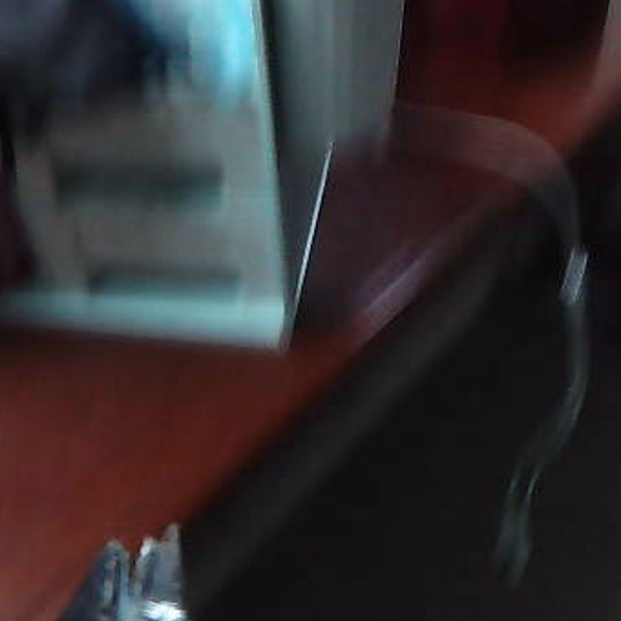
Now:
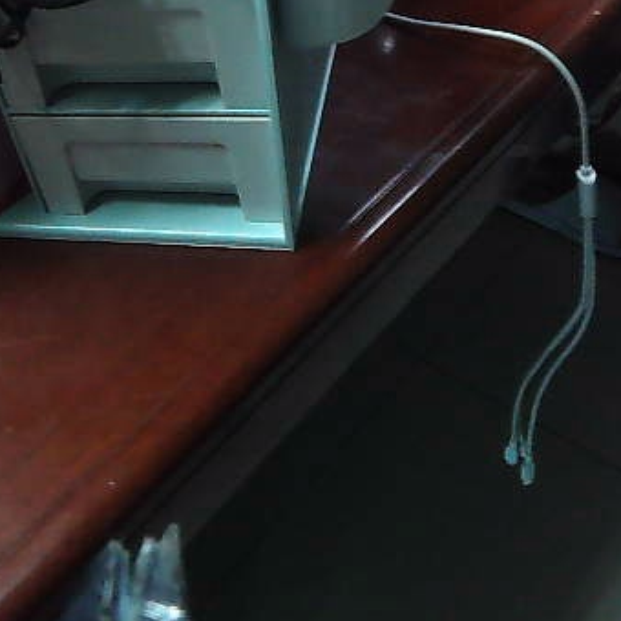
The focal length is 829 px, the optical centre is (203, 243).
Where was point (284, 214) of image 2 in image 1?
[282, 304]
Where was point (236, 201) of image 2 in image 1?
[236, 288]
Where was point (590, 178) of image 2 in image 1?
[579, 272]
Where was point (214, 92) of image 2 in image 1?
[220, 185]
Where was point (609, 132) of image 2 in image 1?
[600, 219]
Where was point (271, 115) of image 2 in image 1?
[272, 210]
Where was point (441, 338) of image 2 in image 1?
[435, 420]
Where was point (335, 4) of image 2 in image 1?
[335, 110]
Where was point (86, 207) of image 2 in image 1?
[91, 288]
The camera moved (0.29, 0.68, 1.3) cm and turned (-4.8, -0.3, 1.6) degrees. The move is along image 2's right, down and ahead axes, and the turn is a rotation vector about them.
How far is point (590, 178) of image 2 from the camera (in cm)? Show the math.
Same point in image 1: (579, 272)
Lens distortion: small
With the camera's turn undone = (579, 272) rotated by (4.8, 0.3, -1.6) degrees = (584, 192)
Disparity in y = 192 − 178 = 14 px
Pixels from centre = 192 − 243 = -51 px
Depth = (focal length × move down − pixels from centre × move ahead) / disparity = (829 × 0.68 − (-51) × 1.3) / 14 = (563.72 − (-66.3)) / 14 = 630.02 / 14 = 45.0 cm
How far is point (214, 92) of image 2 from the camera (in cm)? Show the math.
Same point in image 1: (220, 185)
Lens distortion: small
With the camera's turn undone = (220, 185) rotated by (4.8, 0.3, -1.6) degrees = (222, 114)
Disparity in y = 114 − 92 = 22 px
Pixels from centre = 114 − 243 = -129 px
Depth = (focal length × move down − pixels from centre × move ahead) / disparity = (829 × 0.68 − (-129) × 1.3) / 22 = (563.72 − (-167.7)) / 22 = 731.42 / 22 = 33.2 cm
